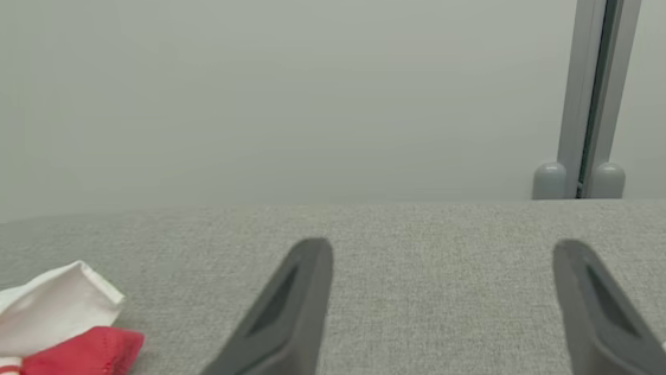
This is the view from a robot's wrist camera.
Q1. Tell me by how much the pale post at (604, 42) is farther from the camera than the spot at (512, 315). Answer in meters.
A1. 0.324 meters.

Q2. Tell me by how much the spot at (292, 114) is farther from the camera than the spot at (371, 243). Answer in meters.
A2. 0.337 meters.

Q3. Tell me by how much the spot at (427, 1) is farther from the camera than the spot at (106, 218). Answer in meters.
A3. 0.166 meters.

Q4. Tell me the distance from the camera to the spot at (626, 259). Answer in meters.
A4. 0.295 meters.

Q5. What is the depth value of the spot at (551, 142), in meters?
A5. 0.644 meters.

